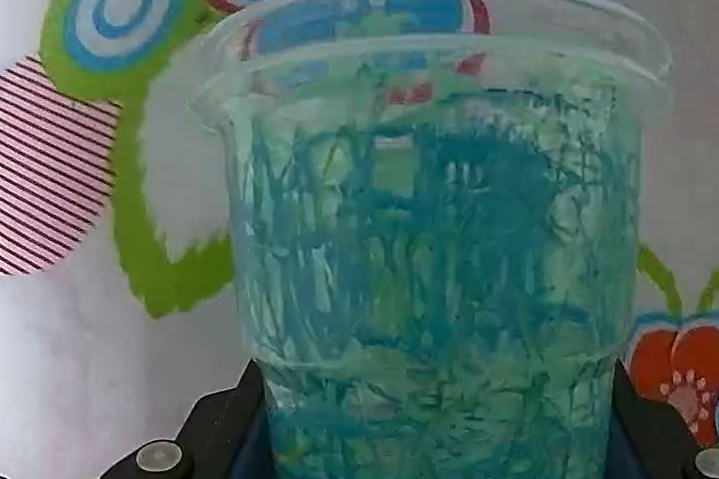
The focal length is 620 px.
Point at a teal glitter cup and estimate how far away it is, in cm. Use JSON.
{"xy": [432, 144], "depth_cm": 7.2}
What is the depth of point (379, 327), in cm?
7.4
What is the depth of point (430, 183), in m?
0.072
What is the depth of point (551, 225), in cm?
7.5
